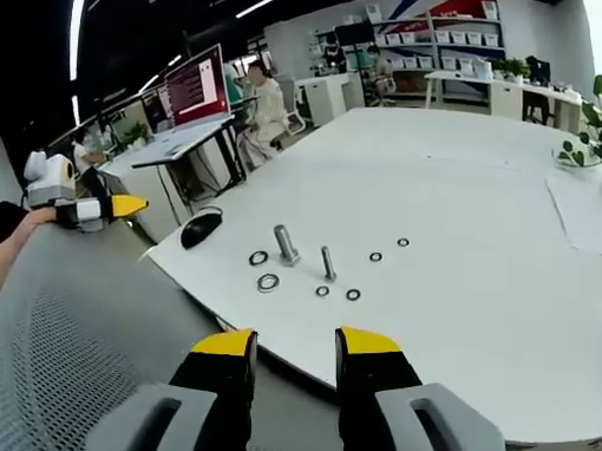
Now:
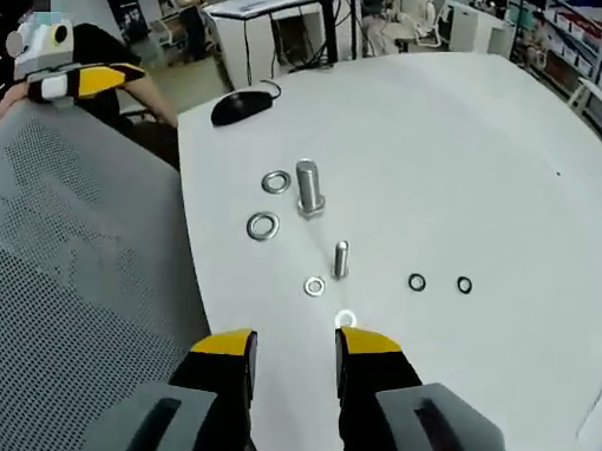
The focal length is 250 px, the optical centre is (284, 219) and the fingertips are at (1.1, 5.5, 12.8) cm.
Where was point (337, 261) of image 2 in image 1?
[326, 267]
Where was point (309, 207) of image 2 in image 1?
[290, 258]
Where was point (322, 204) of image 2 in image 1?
[297, 254]
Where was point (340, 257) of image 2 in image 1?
[327, 261]
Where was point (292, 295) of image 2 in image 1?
[310, 303]
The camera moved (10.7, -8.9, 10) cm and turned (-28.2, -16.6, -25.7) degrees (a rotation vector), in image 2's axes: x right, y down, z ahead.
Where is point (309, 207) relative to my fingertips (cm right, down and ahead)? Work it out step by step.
Match in image 1: (290, 258)
Lens distortion: small
Without the rotation = (290, 258) rotated by (28.2, 16.6, 25.7) degrees = (376, 150)
Shift in x = 376 - 309 = 67 px
Pixels from centre = 376 - 284 = 92 px
Depth = (focal length * move right - pixels from centre * move ahead) / shift = (250 * 10.7 - 92 * 10) / 67 = (2675 - 920) / 67 = 1755 / 67 = 26.2 cm
Right of the camera = (x - centre x) * depth / focal length = (309 - 284) * 26.2 / 250 = 2.6 cm
Down from the camera = (y - centre y) * depth / focal length = (207 - 219) * 26.2 / 250 = -1.3 cm
From the fingertips = (right, down, depth) - fingertips = (2.6, -1.3, 26.2) - (1.1, 5.5, 12.8) = (1.5, -6.8, 13.4) cm
Between the fingers? no
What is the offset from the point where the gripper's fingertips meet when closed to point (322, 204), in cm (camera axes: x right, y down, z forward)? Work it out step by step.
Match in image 1: (297, 254)
Lens distortion: small
Without the rotation = (297, 254) rotated by (28.2, 16.6, 25.7) degrees = (385, 149)
Shift in x = 385 - 322 = 63 px
Pixels from centre = 385 - 284 = 101 px
Depth = (focal length * move right - pixels from centre * move ahead) / shift = (250 * 10.7 - 101 * 10) / 63 = (2675 - 1010) / 63 = 1665 / 63 = 26.4 cm
Right of the camera = (x - centre x) * depth / focal length = (322 - 284) * 26.4 / 250 = 4.0 cm
Down from the camera = (y - centre y) * depth / focal length = (204 - 219) * 26.4 / 250 = -1.6 cm
From the fingertips = (right, down, depth) - fingertips = (4.0, -1.6, 26.4) - (1.1, 5.5, 12.8) = (2.9, -7.1, 13.6) cm
Between the fingers? no
